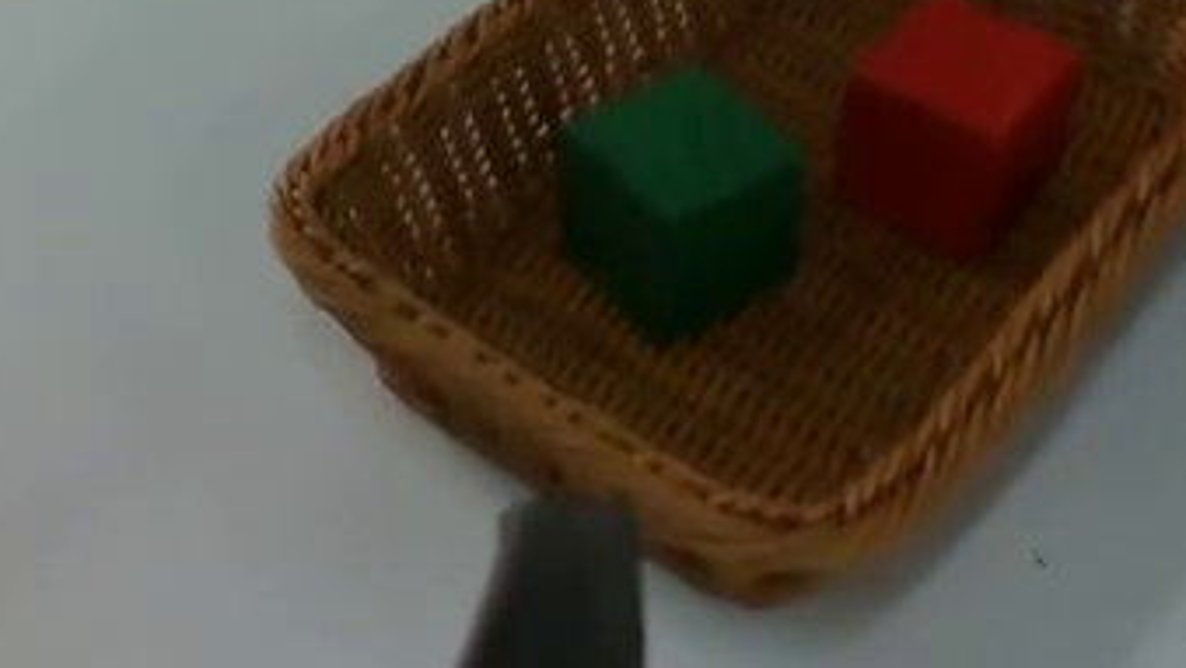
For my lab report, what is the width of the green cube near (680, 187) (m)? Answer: Maybe 0.072 metres.
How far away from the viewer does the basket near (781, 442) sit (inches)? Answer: It's 22.5 inches away.
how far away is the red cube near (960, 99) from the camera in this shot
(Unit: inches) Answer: 23.5 inches, roughly.
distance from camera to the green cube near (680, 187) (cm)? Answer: Depth: 57.2 centimetres.
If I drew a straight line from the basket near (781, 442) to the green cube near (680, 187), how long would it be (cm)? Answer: Straight line: 7.3 centimetres.
